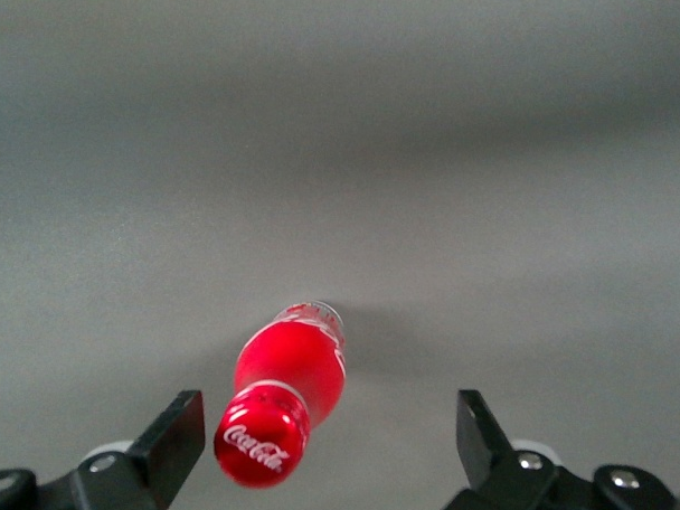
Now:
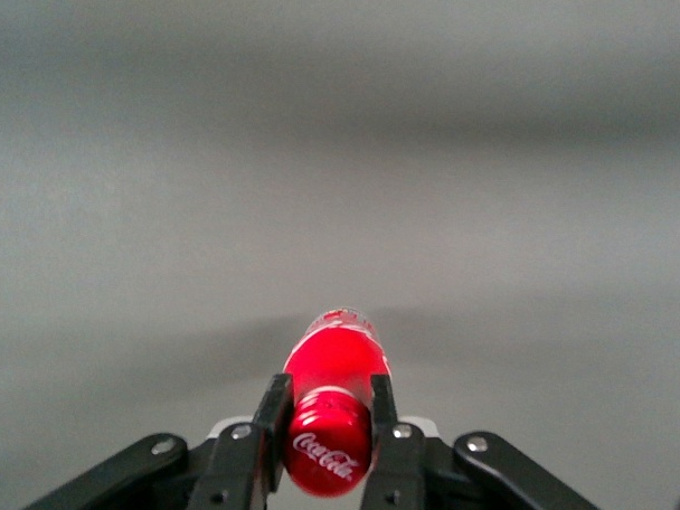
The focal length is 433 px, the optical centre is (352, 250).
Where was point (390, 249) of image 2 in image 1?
[439, 303]
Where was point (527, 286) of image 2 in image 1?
[630, 324]
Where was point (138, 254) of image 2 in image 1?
[116, 357]
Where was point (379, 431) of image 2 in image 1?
on the gripper
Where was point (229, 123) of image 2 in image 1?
[208, 173]
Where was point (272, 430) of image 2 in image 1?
on the gripper
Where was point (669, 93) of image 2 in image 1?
out of view
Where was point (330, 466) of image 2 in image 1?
moved
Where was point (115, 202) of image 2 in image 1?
[80, 296]
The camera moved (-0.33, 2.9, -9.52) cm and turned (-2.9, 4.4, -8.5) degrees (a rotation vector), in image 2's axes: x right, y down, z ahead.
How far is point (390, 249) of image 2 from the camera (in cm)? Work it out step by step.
In image 1: (439, 303)
Lens distortion: small
Without the rotation = (439, 303) rotated by (2.9, -4.4, 8.5) degrees = (398, 290)
Parallax in y = 290 - 249 = 41 px
Pixels from centre = 290 - 250 = 40 px
Depth = (focal length × move down - pixels from centre × move ahead) / parallax = (433 × 2.9 - 40 × (-9.52)) / 41 = (1255.7 - (-380.8)) / 41 = 1636.5 / 41 = 39.9 cm
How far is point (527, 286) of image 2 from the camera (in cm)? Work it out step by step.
In image 1: (630, 324)
Lens distortion: small
Without the rotation = (630, 324) rotated by (2.9, -4.4, 8.5) degrees = (572, 335)
Parallax in y = 335 - 286 = 49 px
Pixels from centre = 335 - 250 = 85 px
Depth = (focal length × move down - pixels from centre × move ahead) / parallax = (433 × 2.9 - 85 × (-9.52)) / 49 = (1255.7 - (-809.2)) / 49 = 2064.9 / 49 = 42.1 cm
